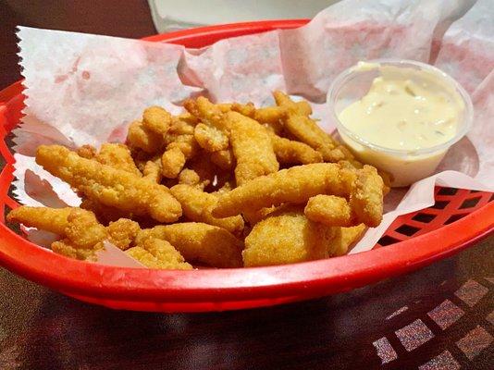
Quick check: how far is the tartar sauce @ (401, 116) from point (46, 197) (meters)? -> 0.182 meters
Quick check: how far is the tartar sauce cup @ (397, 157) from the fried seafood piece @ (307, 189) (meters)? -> 0.078 meters
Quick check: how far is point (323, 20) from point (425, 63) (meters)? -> 0.061 meters
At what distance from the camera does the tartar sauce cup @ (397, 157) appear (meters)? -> 0.404 meters
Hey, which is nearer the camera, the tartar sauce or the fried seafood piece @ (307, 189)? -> The fried seafood piece
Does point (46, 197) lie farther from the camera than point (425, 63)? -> No
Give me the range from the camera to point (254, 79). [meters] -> 0.461 meters
